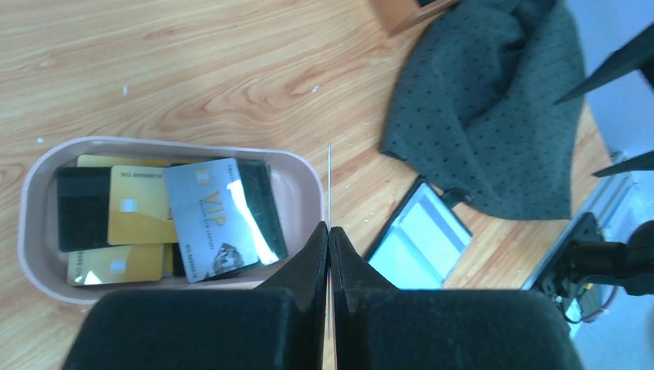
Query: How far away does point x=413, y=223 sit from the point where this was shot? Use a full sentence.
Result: Point x=413, y=223 lies at roughly 36.3 cm from the camera.
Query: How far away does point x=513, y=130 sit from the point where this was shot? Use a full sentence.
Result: Point x=513, y=130 lies at roughly 41.8 cm from the camera.
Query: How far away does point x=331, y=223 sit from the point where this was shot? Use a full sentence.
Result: Point x=331, y=223 lies at roughly 32.4 cm from the camera.
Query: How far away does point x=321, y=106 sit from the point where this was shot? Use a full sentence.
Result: Point x=321, y=106 lies at roughly 33.5 cm from the camera.
